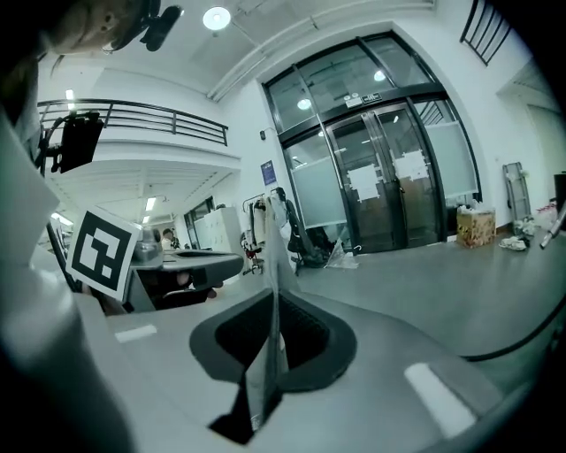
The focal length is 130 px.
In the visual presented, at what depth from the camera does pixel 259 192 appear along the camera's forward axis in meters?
2.708

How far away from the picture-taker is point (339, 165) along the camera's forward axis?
2.114m

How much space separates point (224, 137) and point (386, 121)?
133.89 inches

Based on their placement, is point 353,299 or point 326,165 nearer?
point 353,299

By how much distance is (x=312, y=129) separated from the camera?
85.60 inches

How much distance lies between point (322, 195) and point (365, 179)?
2.669 feet

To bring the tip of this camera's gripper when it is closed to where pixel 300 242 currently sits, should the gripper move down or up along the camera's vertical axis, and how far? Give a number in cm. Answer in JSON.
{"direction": "down", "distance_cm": 27.6}

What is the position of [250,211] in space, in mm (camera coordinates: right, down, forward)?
(-563, -211, 2468)

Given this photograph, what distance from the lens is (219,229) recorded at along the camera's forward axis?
3095 mm

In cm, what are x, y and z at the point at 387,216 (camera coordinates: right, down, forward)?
(175.3, -11.1, 184.8)

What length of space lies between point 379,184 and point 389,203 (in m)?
0.352

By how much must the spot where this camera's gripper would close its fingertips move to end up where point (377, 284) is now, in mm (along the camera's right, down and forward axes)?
(1123, 657, 1165)

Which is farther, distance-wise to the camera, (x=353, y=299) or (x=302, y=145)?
(x=302, y=145)

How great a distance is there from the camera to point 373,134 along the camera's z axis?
5.501 ft

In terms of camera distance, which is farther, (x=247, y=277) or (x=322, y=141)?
(x=247, y=277)

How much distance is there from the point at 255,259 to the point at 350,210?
2252mm

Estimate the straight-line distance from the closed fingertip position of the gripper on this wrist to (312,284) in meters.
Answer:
1.864

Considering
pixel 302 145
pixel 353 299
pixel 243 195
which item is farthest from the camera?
pixel 243 195

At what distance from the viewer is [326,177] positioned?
2292 mm

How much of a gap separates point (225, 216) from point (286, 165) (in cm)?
177.9

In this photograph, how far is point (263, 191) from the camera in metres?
2.661

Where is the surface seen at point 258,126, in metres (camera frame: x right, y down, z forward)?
(-0.457, -2.018, 2.407)

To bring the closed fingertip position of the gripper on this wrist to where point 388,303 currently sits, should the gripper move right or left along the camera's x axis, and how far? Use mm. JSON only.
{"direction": "right", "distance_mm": 1024}

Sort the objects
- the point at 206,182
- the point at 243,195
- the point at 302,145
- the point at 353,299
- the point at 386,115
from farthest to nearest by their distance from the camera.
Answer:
1. the point at 206,182
2. the point at 243,195
3. the point at 302,145
4. the point at 386,115
5. the point at 353,299

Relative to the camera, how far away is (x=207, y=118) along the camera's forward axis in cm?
246.5

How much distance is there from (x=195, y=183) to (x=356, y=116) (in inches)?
169.75

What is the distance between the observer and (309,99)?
6.878ft
